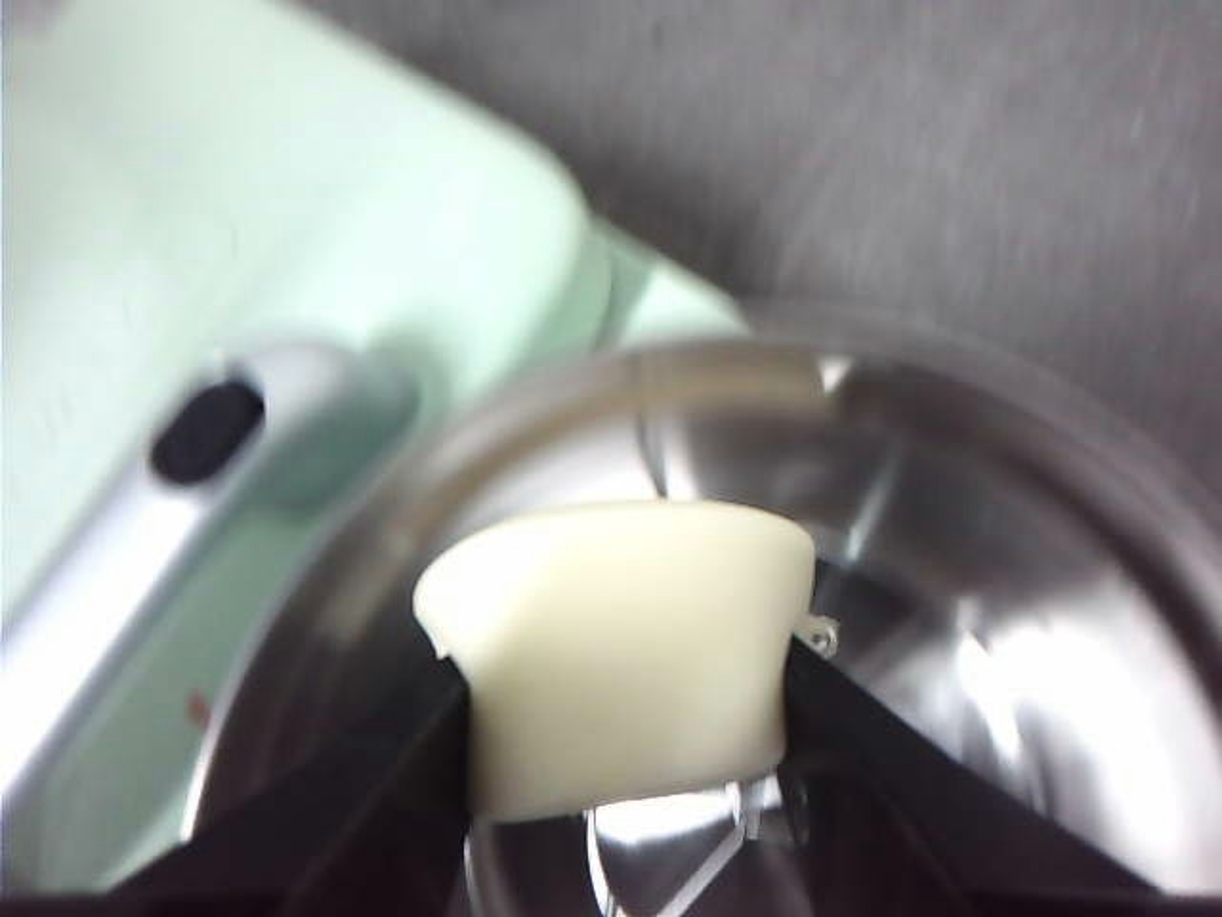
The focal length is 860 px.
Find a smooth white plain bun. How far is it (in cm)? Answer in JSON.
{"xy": [611, 652], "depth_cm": 10.2}
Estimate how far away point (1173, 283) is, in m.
0.254
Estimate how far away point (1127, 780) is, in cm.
12.5
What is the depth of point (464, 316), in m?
0.190
